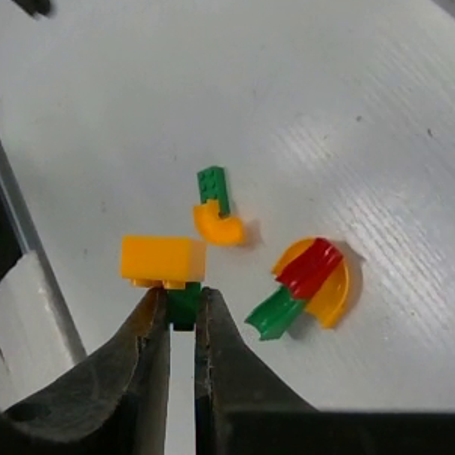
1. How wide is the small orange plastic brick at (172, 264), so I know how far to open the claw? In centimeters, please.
1.1cm.
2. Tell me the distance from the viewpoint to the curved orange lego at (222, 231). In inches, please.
14.4in.
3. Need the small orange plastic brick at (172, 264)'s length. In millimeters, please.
19mm.
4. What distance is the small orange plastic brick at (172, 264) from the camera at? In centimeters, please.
13.0cm.
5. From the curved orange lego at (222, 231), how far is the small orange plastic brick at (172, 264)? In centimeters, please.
23.7cm.
